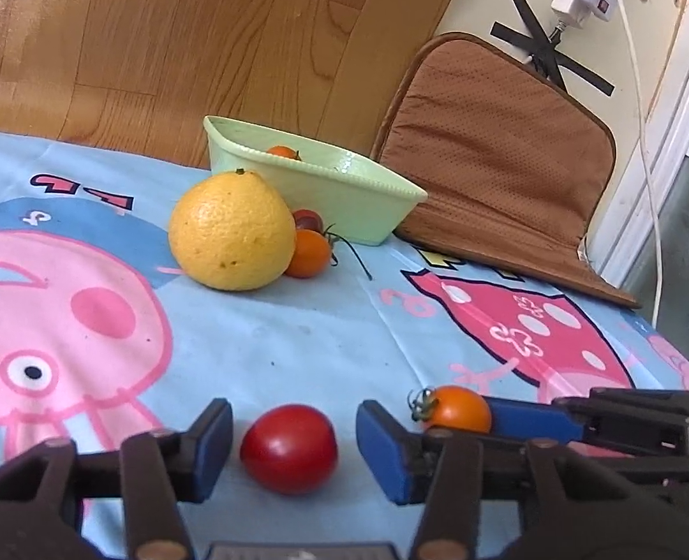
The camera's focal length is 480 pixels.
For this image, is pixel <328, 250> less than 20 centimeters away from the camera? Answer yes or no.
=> no
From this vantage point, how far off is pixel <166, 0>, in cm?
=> It's 37.0 centimeters away.
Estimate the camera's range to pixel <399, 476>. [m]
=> About 0.108 meters.
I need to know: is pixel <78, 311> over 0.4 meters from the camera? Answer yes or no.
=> no
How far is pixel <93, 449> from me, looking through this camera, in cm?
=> The camera is 12.4 centimeters from pixel <93, 449>.
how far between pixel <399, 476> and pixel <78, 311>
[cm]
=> ~14.7 centimeters
